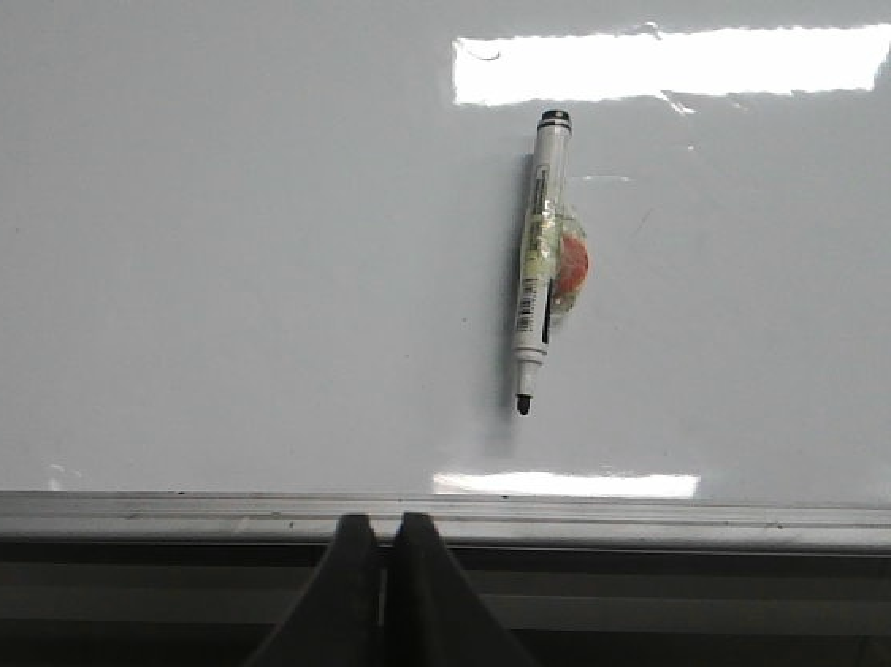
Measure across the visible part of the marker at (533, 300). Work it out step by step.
Actual size ≈ 13.3 cm
Endpoints: (521, 414), (555, 111)
Size in the image = √((555 − 521)² + (414 − 111)²) = 305 px
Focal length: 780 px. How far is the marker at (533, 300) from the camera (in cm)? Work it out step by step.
Distance = focal length × actual size / size in the image = 780 × 13.3 / 305 = 34.0 cm
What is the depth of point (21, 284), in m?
0.350
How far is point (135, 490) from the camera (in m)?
0.329
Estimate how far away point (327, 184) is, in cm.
36.1
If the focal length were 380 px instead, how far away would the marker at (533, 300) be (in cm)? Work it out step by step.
Distance = focal length × actual size / size in the image = 380 × 13.3 / 305 = 16.6 cm
